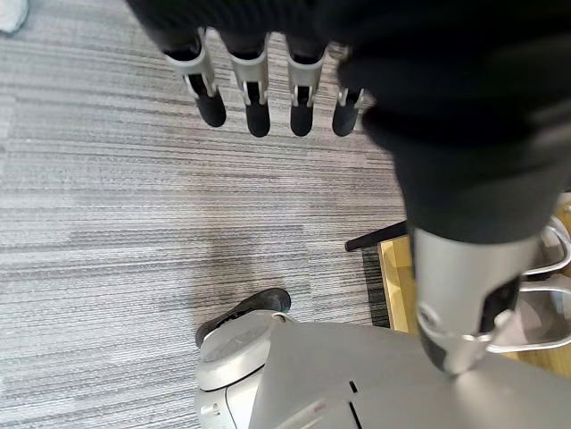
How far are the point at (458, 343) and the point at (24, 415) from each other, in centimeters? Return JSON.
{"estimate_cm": 64}
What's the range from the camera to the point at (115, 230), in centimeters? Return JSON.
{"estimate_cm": 51}
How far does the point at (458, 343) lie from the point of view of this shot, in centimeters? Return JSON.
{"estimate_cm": 8}
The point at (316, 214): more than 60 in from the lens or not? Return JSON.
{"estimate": false}
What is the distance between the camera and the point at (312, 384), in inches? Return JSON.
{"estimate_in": 5}
